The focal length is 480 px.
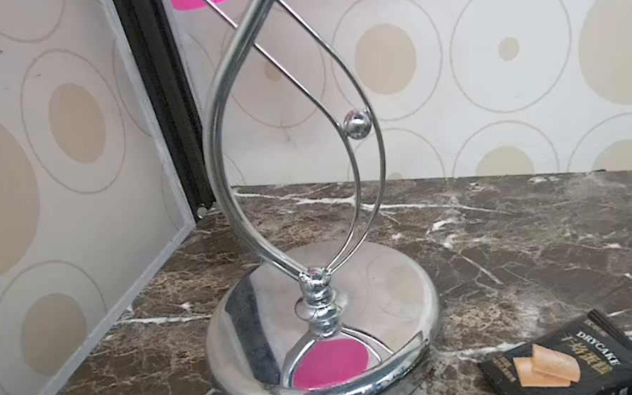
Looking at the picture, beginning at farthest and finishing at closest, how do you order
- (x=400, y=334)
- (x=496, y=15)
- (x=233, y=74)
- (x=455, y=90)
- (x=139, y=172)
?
1. (x=139, y=172)
2. (x=455, y=90)
3. (x=496, y=15)
4. (x=400, y=334)
5. (x=233, y=74)

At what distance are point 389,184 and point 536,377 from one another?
26.1 cm

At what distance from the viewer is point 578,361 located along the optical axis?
0.711 feet

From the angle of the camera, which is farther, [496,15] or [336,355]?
[496,15]

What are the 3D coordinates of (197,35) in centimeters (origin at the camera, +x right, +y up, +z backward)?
(-10.7, 13.9, -50.0)

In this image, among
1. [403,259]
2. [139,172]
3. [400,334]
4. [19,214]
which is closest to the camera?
[400,334]

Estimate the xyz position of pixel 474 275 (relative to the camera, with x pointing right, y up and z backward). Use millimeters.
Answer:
(110, -51, -315)

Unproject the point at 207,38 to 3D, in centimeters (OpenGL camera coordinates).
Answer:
(-9.8, 13.6, -49.9)

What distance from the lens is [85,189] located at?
0.425 meters

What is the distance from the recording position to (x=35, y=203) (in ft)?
1.247

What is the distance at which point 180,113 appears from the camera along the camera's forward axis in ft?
1.674

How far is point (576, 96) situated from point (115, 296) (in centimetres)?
44.6

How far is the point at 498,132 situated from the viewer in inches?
17.95

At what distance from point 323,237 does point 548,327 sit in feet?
0.630

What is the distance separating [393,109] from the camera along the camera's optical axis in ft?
1.567

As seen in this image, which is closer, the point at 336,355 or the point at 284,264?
the point at 336,355

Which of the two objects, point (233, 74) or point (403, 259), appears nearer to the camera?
point (233, 74)

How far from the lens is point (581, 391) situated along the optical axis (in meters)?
0.201

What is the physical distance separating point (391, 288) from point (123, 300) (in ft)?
0.874

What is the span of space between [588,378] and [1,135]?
0.390 meters

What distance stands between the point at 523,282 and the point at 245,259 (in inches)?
8.36

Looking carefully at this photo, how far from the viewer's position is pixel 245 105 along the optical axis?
52.1cm

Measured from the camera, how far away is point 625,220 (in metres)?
0.333
